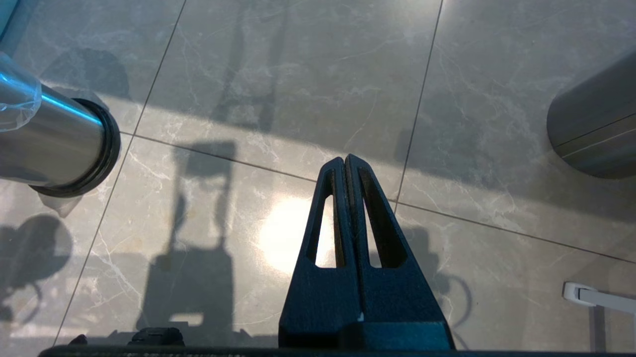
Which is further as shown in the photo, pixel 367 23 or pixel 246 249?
pixel 367 23

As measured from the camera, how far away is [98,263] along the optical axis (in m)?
0.66

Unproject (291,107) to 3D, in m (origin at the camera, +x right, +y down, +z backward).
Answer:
(-0.062, -0.166, -0.702)

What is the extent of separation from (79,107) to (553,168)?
0.98 metres

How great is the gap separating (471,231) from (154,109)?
0.73 meters

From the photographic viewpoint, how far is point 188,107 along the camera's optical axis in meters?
0.71

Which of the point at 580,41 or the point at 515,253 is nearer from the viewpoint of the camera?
the point at 515,253

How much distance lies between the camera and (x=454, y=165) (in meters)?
0.66

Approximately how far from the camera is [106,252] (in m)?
0.67

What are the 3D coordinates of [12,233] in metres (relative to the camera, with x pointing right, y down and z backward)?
(-0.666, 0.108, -0.682)

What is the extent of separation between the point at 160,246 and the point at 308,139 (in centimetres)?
38.4

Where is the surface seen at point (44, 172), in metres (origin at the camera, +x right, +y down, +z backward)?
(-0.522, -0.020, -0.596)

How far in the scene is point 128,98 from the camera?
0.72 meters

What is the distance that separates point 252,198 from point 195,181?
5.15 inches

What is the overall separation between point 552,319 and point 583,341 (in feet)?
0.20

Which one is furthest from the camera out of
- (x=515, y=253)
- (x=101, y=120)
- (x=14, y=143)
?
(x=101, y=120)

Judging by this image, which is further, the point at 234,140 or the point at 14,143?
the point at 234,140

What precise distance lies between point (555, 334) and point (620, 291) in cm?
15.2

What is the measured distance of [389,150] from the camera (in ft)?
2.21

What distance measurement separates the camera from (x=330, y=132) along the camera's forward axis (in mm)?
687

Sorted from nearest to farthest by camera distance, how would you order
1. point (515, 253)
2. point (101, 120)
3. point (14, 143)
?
point (14, 143), point (515, 253), point (101, 120)

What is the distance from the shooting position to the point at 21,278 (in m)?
0.67

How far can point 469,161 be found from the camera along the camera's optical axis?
0.66m
